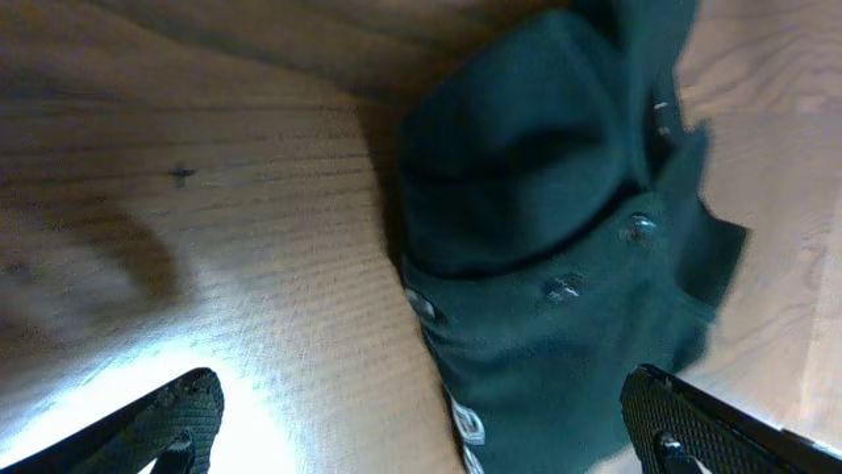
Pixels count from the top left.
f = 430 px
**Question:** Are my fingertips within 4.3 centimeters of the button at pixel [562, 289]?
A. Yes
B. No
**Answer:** B

